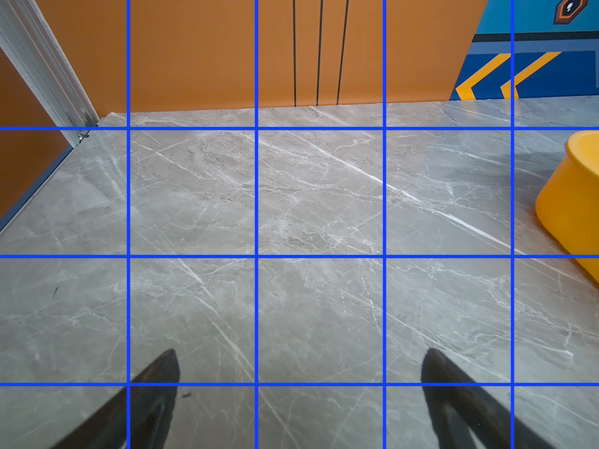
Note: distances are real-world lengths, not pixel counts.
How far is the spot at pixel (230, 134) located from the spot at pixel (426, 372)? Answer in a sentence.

A straight line from the spot at pixel (230, 134) to the spot at pixel (426, 372) would be 0.330 metres long.

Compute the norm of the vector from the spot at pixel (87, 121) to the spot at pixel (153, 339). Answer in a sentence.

The segment joining the spot at pixel (87, 121) and the spot at pixel (153, 339) has a length of 0.397 metres.

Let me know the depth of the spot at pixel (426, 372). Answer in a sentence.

The spot at pixel (426, 372) is at a depth of 0.094 metres.

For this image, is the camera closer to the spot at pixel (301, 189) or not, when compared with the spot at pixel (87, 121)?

Yes

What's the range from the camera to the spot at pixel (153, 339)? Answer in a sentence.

The depth of the spot at pixel (153, 339) is 0.171 metres.

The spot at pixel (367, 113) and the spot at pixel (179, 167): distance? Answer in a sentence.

The distance from the spot at pixel (367, 113) to the spot at pixel (179, 167) is 0.274 metres.

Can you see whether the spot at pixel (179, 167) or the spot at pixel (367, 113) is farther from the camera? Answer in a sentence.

Comparing how far the spot at pixel (179, 167) and the spot at pixel (367, 113) are from the camera, the farther is the spot at pixel (367, 113).

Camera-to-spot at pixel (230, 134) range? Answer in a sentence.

The camera is separated from the spot at pixel (230, 134) by 0.342 metres.

